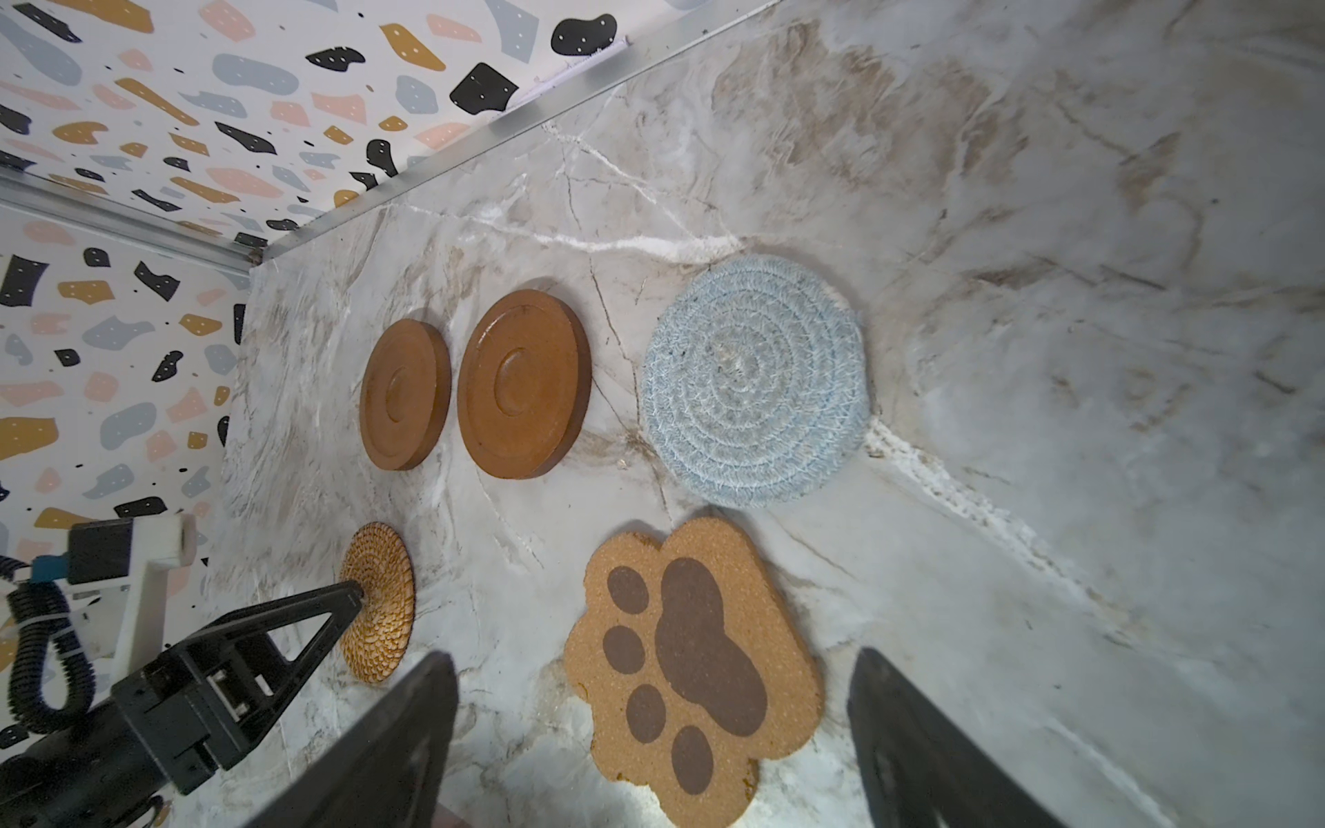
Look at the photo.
Which is the closer of the two, the patterned coaster near (375, 642) or the blue woven round near (752, 392)? -> blue woven round
How wide is the blue woven round near (752, 392), so I know how far to open the claw? (Unit: millimeters) Leave out the unit. -> 102
Camera-to-paw-shaped coaster near (692, 671) range? (Unit: millimeters) Leave out the unit. -> 201
